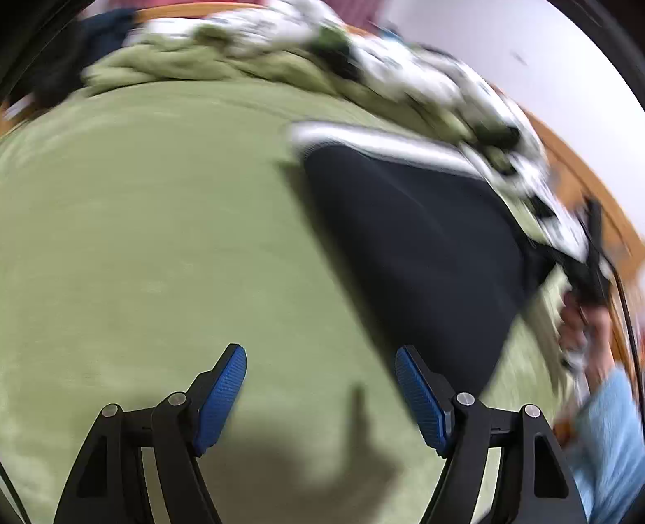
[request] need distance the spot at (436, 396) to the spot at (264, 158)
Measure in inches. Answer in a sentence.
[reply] My estimate is 11.4 inches.
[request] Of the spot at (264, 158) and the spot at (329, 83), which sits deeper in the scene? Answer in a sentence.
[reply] The spot at (329, 83) sits farther back.
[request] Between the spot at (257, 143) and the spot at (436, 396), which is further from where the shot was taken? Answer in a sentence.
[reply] It's the spot at (257, 143).
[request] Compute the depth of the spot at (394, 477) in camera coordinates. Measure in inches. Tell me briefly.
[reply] Looks like 4.4 inches.
